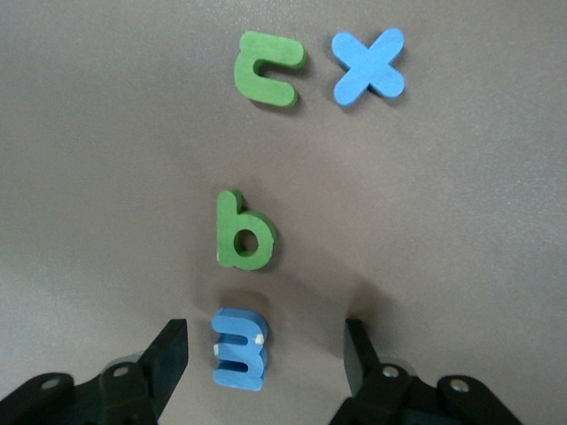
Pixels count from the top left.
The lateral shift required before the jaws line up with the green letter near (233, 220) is 1 centimeter left.
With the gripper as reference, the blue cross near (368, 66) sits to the right.
